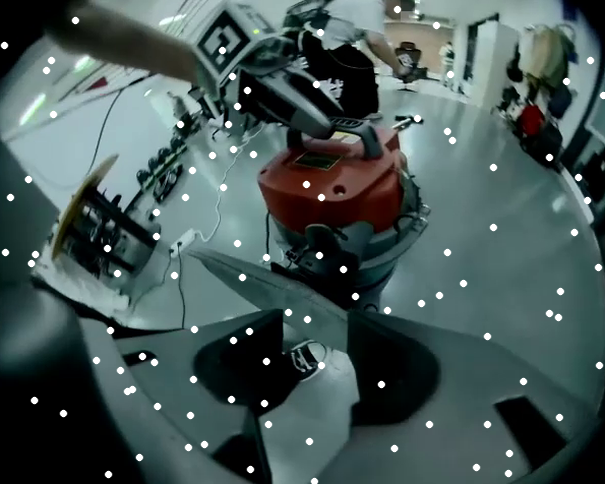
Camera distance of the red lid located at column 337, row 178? Its depth is about 159mm.
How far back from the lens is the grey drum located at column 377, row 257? 209mm or so.
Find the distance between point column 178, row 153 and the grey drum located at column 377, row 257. Just about 4373mm.
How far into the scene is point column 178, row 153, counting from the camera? Maybe 2689mm.
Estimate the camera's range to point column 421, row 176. Maybe 661mm.
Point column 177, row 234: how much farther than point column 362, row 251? by 858mm
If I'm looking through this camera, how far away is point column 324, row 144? 209mm from the camera.
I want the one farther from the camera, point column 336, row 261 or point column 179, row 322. Point column 179, row 322 is more distant.
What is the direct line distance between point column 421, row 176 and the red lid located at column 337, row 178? Somewhere around 838mm.
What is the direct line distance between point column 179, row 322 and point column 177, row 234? Somewhere around 701mm.
